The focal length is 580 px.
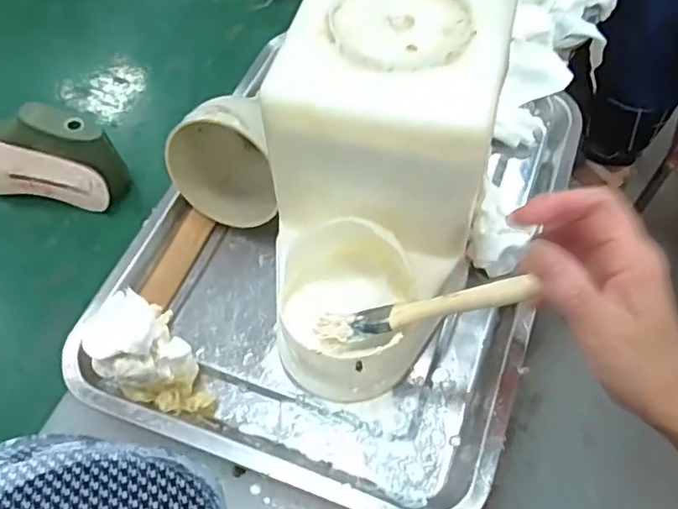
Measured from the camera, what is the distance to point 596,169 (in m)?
1.406

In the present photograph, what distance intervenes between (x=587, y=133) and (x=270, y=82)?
3.885 ft

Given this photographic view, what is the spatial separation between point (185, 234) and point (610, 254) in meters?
0.299

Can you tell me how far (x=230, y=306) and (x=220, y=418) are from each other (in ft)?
0.279

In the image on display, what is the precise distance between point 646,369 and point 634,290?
0.039m

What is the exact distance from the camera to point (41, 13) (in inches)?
27.61

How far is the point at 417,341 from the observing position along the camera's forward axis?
392 mm

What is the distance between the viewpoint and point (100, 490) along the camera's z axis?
233 mm

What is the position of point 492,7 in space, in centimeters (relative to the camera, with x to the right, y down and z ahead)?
(9.1, -14.4, 35.2)

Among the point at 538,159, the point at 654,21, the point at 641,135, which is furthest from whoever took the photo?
the point at 641,135

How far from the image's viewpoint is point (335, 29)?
34.1cm

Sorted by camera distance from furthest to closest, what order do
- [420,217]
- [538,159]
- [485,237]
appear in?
[538,159] > [485,237] > [420,217]

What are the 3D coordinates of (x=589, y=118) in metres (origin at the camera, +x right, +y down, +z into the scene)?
(0.540, -0.291, 1.273)

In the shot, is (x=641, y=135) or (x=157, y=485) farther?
(x=641, y=135)

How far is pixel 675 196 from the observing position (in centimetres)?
143.6

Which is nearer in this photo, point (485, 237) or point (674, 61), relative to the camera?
point (485, 237)

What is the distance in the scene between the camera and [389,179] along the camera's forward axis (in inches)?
13.45

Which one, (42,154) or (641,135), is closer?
(42,154)

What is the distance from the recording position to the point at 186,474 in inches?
8.80

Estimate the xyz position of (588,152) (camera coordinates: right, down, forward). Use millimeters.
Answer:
(582, -235, 1371)

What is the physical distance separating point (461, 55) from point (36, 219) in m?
0.400

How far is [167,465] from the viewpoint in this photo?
229 mm

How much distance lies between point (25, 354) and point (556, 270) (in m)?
0.408
